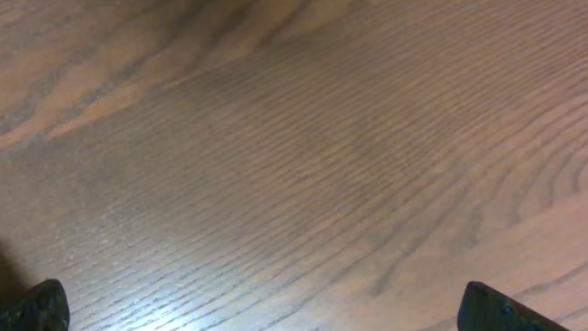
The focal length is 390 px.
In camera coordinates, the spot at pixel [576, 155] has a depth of 29 centimetres.
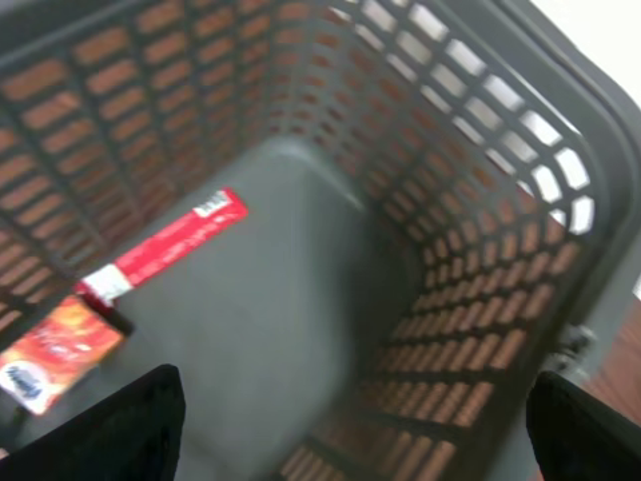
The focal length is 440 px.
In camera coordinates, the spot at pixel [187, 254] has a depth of 41 centimetres.
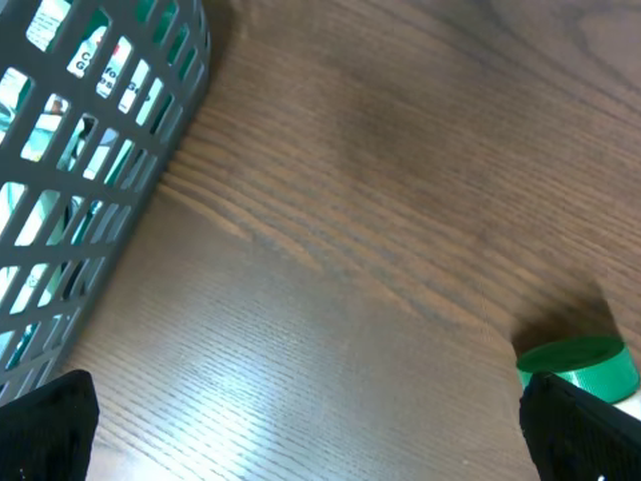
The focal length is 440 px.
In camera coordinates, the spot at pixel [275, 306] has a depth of 32 centimetres.
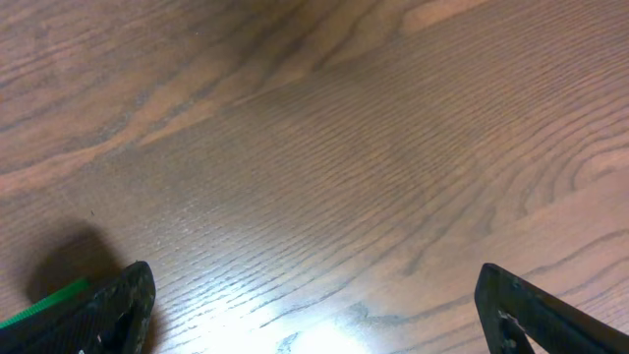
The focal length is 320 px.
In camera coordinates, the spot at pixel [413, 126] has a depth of 26 centimetres.
